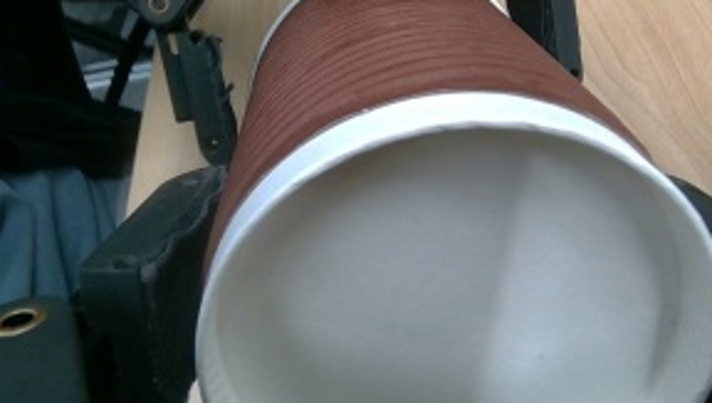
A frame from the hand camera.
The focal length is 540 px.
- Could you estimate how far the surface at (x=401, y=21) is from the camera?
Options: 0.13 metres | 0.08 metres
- 0.08 metres
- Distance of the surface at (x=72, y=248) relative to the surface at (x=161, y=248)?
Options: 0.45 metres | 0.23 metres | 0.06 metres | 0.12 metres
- 0.23 metres
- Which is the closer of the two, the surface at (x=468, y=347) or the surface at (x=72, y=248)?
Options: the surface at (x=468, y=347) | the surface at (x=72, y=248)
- the surface at (x=468, y=347)
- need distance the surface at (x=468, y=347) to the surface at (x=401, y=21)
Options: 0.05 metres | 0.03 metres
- 0.05 metres
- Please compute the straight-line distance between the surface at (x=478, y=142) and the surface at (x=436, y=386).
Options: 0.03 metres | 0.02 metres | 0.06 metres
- 0.03 metres
